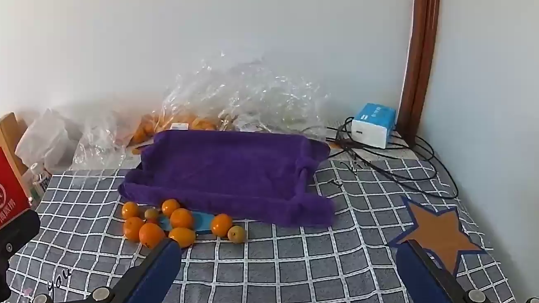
In this image, is the white-and-blue box narrower than 0.038 meters? Return a boolean.
false
Looking at this photo, what's the depth of the white-and-blue box, in metres?
0.558 meters
Is the purple towel nearer the camera than the yellowish fruit seen at (184,235), or is it the reverse?
the yellowish fruit
